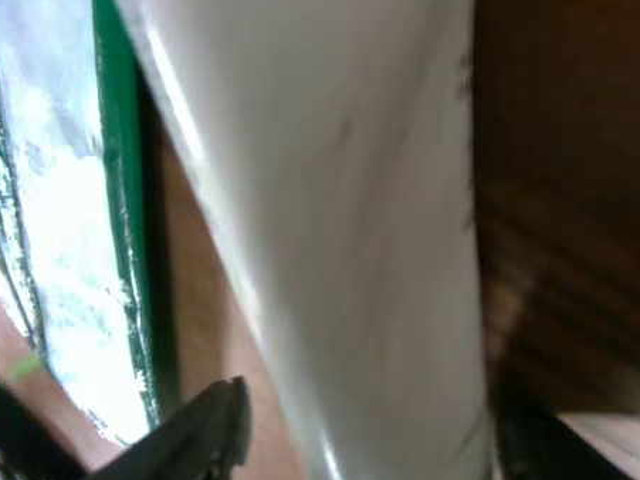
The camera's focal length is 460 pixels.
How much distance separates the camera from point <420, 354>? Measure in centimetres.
8.0
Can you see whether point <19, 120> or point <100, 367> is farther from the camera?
point <100, 367>
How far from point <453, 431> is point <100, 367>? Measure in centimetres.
13.5
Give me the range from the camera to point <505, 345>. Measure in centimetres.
8.8
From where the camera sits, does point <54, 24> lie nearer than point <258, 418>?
yes
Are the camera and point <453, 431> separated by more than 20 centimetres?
no
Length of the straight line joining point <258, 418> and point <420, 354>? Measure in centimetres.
9.9
